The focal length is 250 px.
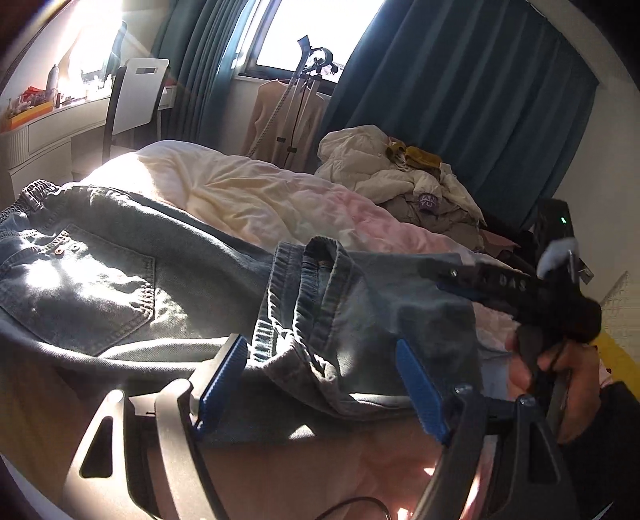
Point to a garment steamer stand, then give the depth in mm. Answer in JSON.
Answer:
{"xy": [304, 100], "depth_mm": 972}

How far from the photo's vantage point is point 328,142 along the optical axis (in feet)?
3.301

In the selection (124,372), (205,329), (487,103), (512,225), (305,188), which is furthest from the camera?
(512,225)

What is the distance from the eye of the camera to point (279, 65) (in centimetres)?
113.5

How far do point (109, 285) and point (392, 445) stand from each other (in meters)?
0.301

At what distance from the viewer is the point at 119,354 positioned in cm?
12.0

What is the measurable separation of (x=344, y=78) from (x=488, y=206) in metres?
1.277

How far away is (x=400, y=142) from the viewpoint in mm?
1137

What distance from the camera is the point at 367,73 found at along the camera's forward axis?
100.1cm

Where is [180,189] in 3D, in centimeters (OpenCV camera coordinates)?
(-23.3, -14.1, 34.8)

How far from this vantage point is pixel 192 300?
0.203 m

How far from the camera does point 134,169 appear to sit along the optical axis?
0.327 meters

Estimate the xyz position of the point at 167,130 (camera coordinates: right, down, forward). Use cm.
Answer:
(-100.4, -94.4, 119.3)

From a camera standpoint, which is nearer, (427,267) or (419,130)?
(427,267)

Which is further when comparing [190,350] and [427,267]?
[427,267]

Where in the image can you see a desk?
(39, 132)

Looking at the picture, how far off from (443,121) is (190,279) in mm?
1549

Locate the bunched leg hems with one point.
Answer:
(316,303)

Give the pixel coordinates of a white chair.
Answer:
(140, 97)

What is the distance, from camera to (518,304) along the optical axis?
0.129m

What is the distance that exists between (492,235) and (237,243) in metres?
1.636
